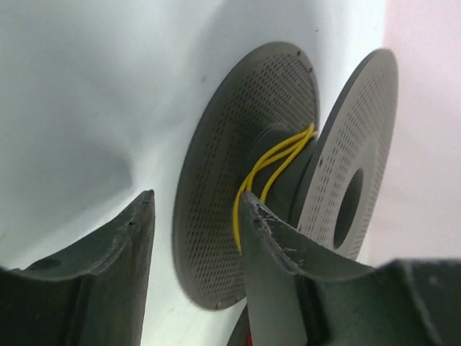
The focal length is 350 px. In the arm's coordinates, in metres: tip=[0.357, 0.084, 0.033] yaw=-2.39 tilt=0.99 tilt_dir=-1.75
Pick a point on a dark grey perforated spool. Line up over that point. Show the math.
Dark grey perforated spool: at (265, 93)
Spot straight below the gripper: (154, 184)
Error right in the picture ≈ 0.093 m
Error up in the picture ≈ 0.031 m
Picture right, in the arm's axes = (cos(yaw), sin(yaw)) = (cos(-2.39), sin(-2.39)) = (-0.731, -0.683)
Picture up, in the arm's axes = (-sin(yaw), cos(yaw)) = (0.683, -0.731)
Move = error right × picture right + error up × picture up = 0.093 × (-0.731, -0.683) + 0.031 × (0.683, -0.731) = (-0.047, -0.086) m
Target = tip + move = (0.357, 0.084) + (-0.047, -0.086) = (0.310, -0.002) m
Distance to move = √((-0.047)² + (-0.086)²) = 0.098 m
Lined up before moving (within 0.02 m)? 0.098 ≥ 0.02, so no
